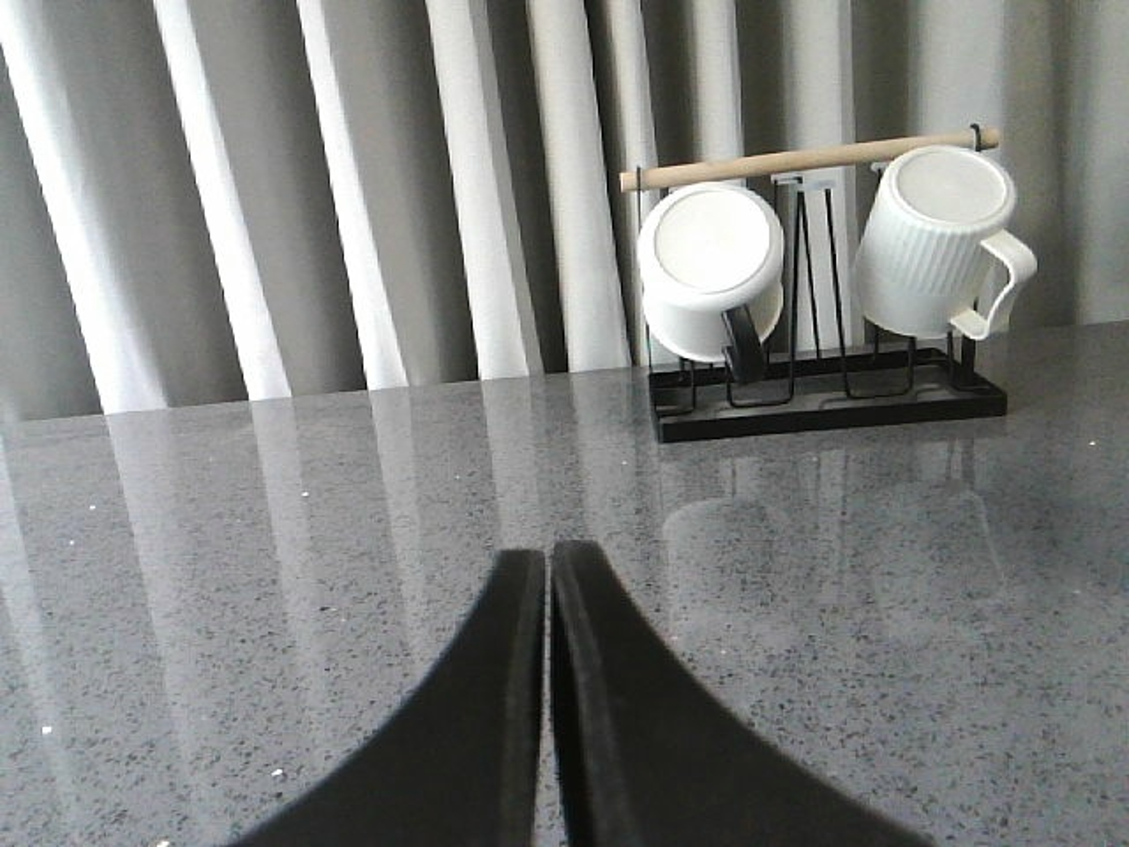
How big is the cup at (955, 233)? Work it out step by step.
Physical size: about 11.8 cm
Opposite edges: (921, 336), (981, 156)
Apparent size = sqrt((981 - 921)^2 + (336 - 156)^2) = 190 px
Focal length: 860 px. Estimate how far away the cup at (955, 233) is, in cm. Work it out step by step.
Distance = focal length * physical size / apparent size = 860 * 11.8 / 190 = 53.4 cm
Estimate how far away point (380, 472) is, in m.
0.591
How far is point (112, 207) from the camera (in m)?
0.775
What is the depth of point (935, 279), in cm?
53.9
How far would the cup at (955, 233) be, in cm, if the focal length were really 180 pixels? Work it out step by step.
Distance = focal length * physical size / apparent size = 180 * 11.8 / 190 = 11.2 cm
